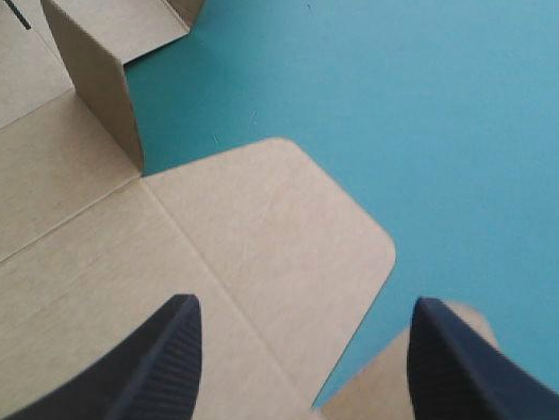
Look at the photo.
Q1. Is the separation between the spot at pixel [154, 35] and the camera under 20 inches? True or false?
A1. true

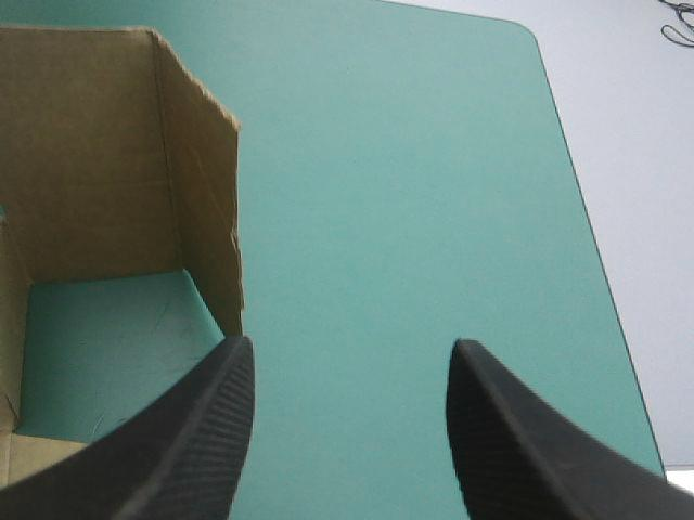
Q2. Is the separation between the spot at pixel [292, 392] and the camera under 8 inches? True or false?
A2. false

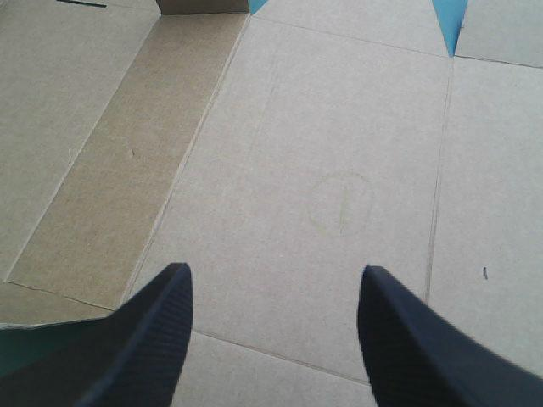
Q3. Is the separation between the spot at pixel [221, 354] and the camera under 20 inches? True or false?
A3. true

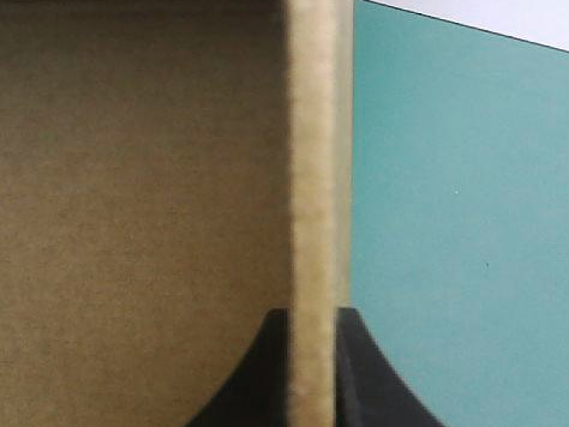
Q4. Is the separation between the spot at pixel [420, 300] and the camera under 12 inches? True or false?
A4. false

